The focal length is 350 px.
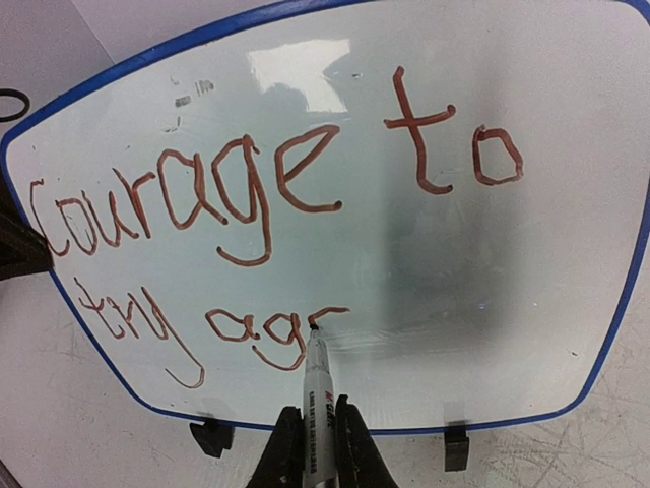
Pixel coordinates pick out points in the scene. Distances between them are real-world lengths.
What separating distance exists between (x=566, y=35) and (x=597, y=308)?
0.363 feet

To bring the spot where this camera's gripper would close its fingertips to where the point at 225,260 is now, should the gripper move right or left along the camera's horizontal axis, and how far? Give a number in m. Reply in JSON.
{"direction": "left", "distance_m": 0.038}

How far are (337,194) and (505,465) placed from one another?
0.651ft

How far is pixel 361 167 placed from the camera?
0.11 m

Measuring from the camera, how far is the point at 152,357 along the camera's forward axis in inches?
7.23

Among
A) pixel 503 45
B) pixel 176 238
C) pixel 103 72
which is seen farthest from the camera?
pixel 176 238

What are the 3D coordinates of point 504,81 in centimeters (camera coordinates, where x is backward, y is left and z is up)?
(-8.4, -5.4, 4.8)

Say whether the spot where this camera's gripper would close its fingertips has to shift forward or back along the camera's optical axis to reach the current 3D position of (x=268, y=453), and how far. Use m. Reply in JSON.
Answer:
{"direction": "back", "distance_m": 0.026}

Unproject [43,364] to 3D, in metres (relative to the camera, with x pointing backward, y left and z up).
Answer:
(-0.299, 0.312, -0.134)

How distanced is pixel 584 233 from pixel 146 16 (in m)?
0.75

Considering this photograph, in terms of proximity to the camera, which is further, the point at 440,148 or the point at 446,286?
the point at 446,286

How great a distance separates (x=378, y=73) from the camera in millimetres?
91

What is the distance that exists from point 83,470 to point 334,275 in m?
0.31

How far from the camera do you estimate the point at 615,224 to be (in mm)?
97

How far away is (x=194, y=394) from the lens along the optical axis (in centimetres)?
19.6

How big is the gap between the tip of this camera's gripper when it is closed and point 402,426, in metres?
0.11

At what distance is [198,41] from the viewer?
9.3cm

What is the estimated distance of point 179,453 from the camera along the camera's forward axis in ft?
0.73

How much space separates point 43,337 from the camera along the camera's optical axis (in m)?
0.32

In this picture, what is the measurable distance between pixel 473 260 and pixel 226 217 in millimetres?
90

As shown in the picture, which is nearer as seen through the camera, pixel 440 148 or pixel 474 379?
pixel 440 148

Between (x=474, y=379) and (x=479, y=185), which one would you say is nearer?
(x=479, y=185)

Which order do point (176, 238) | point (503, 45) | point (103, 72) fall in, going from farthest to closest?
point (176, 238)
point (103, 72)
point (503, 45)

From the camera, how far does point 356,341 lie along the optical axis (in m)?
0.14

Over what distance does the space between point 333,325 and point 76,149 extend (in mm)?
133

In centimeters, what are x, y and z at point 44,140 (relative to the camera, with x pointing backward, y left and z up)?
(-12.1, 12.4, 4.8)

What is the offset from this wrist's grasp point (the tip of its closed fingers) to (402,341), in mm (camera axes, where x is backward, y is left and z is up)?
(-47, -34, 11)
